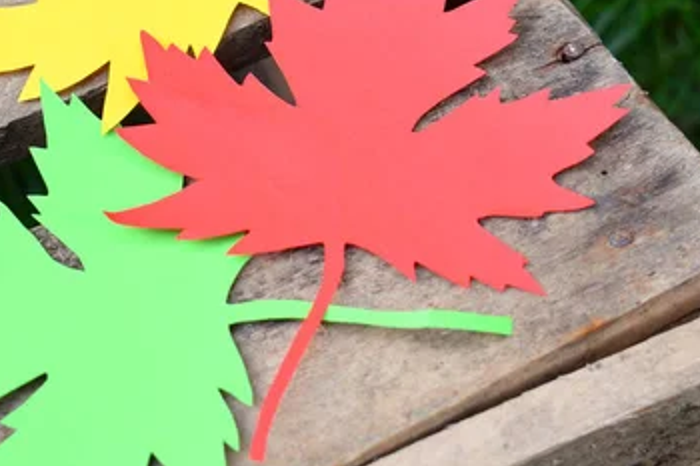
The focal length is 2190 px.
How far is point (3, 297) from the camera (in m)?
0.668
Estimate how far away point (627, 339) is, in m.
0.661
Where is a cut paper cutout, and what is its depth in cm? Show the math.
Pixel: (365, 131)
Edge pixels: (113, 215), (625, 87)
Span in pixels = √((625 - 113)² + (215 - 87)²) = 528 px
Real span ≈ 16.6 cm
Distance = focal length × real span / span in pixels = 2190 × 16.6 / 528 = 68.9 cm
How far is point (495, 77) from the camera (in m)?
0.709
